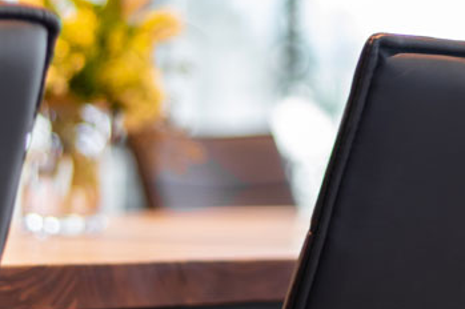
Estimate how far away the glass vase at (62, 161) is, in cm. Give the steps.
Endpoints: (75, 106), (57, 234)
True span ≈ 18.6 cm
Span in the image = √((75 − 57)² + (234 − 106)²) = 129 px
Focal length ≈ 1770 px
Distance = focal length × true span ÷ span in the image = 1770 × 18.6 ÷ 129 = 255.2 cm
